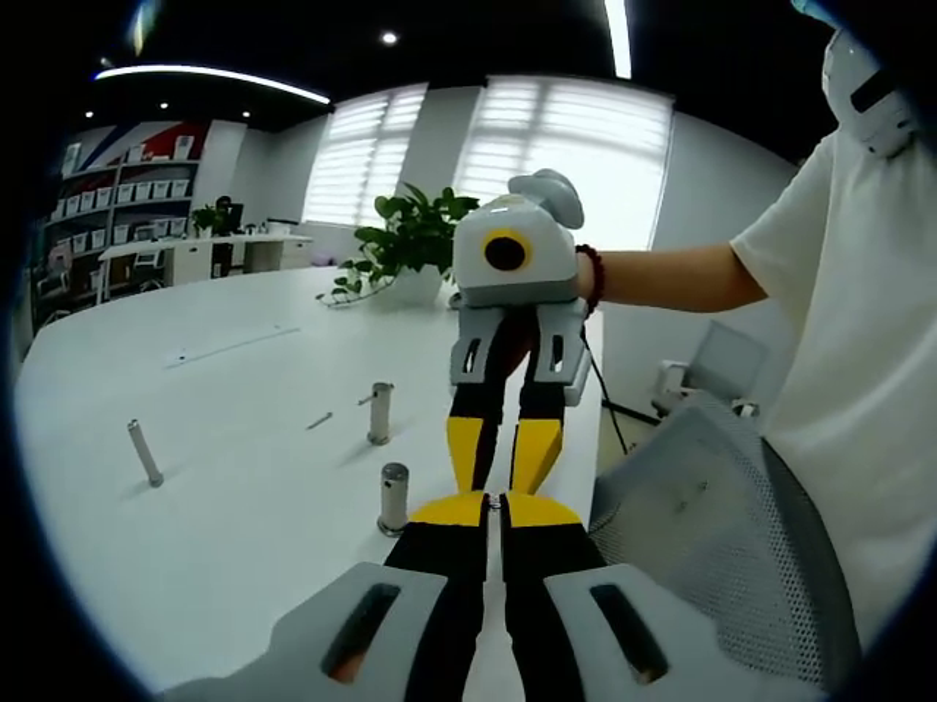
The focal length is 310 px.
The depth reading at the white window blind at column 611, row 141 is 1893 millimeters.
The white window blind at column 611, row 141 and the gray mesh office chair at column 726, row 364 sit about 1886 millimeters from each other.
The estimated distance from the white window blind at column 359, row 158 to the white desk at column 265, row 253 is 1568 millimeters.
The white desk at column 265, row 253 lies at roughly 2641 millimeters from the camera.
